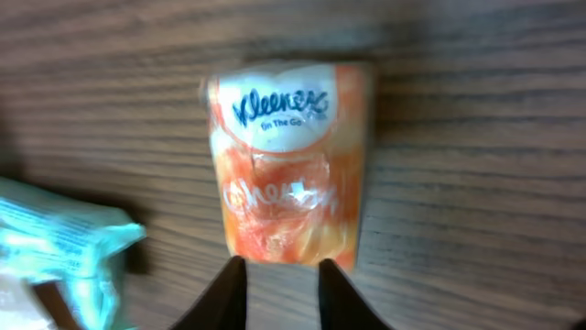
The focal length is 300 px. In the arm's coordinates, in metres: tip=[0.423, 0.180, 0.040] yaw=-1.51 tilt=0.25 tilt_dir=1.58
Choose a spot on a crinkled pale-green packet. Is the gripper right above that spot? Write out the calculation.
Crinkled pale-green packet: at (66, 235)
Where the gripper would land: (294, 258)
Error right in the picture ≈ -0.119 m
Error up in the picture ≈ -0.022 m, ignoring height (the point only appears above the landing spot because of the viewpoint)
Picture right, in the arm's axes = (cos(yaw), sin(yaw)) = (cos(-1.51), sin(-1.51)) = (0.061, -0.998)
Picture up, in the arm's axes = (-sin(yaw), cos(yaw)) = (0.998, 0.061)
Move = error right · picture right + error up · picture up = -0.119 · (0.061, -0.998) + (-0.022) · (0.998, 0.061) = (-0.029, 0.117) m
Goal = tip + move = (0.423, 0.180) + (-0.029, 0.117) = (0.394, 0.297) m
Length of the move = √((-0.029)² + 0.117²) = 0.121 m
Lined up (within 0.02 m)? 0.121 ≥ 0.02, so no
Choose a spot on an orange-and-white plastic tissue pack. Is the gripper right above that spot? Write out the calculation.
Orange-and-white plastic tissue pack: at (289, 106)
Where the gripper would land: (294, 258)
Error right in the picture ≈ -0.003 m
Error up in the picture ≈ 0.050 m
Picture right, in the arm's axes = (cos(yaw), sin(yaw)) = (cos(-1.51), sin(-1.51)) = (0.061, -0.998)
Picture up, in the arm's axes = (-sin(yaw), cos(yaw)) = (0.998, 0.061)
Move = error right · picture right + error up · picture up = -0.003 · (0.061, -0.998) + 0.050 · (0.998, 0.061) = (0.050, 0.006) m
Goal = tip + move = (0.423, 0.180) + (0.050, 0.006) = (0.473, 0.186) m
Length of the move = √(0.050² + 0.006²) = 0.050 m
Lined up (within 0.02 m)? 0.050 ≥ 0.02, so no
